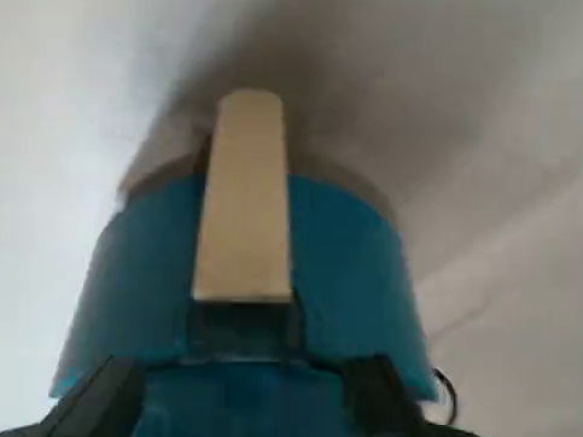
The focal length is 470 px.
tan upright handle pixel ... [243, 194]
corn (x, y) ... Not in frame
